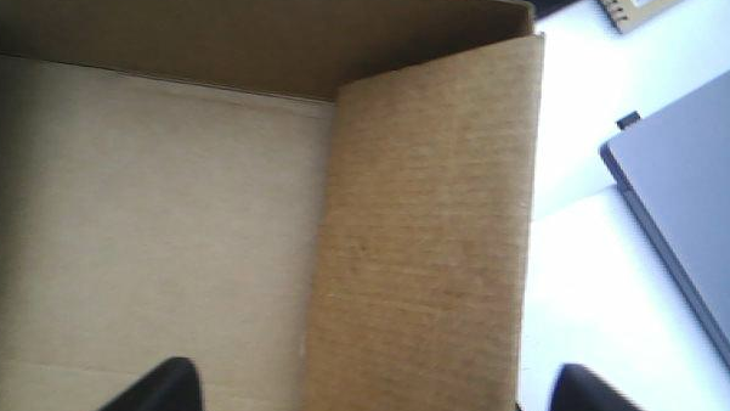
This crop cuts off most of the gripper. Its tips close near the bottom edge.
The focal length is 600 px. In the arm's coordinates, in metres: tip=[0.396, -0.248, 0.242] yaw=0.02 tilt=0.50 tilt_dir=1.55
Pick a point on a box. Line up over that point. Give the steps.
Box: pixel (177, 128)
Going straight down, the gripper lands at: (363, 359)
Error right in the image: about -0.094 m
Error up in the image: about 0.112 m
Image right, in the arm's axes = (cos(yaw), sin(yaw)) = (cos(0.02), sin(0.02)) = (1.000, 0.020)
Image up, in the arm's axes = (-sin(yaw), cos(yaw)) = (-0.020, 1.000)
Move = error right * image right + error up * image up = -0.094 * (1.000, 0.020) + 0.112 * (-0.020, 1.000) = (-0.096, 0.110) m
Target = tip + move = (0.396, -0.248) + (-0.096, 0.110) = (0.300, -0.138) m
Distance to move = sqrt((-0.096)^2 + 0.110^2) = 0.146 m
Lined up before the move (within 0.02 m)? 0.146 >= 0.02, so no
